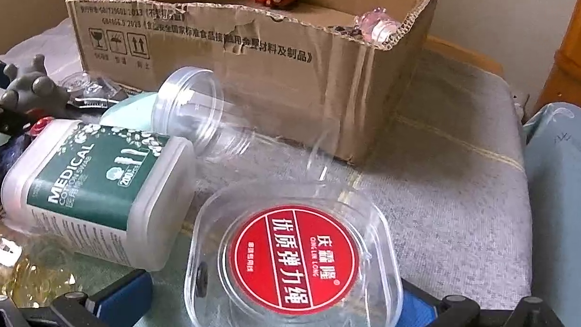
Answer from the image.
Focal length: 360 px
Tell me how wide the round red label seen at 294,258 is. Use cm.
To grasp the round red label seen at 294,258, the gripper must open about 4.4 cm.
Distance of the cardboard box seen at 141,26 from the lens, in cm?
The camera is separated from the cardboard box seen at 141,26 by 20.7 cm.
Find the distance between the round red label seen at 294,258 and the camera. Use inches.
From where the picture was taken, the round red label seen at 294,258 is about 4.7 in away.
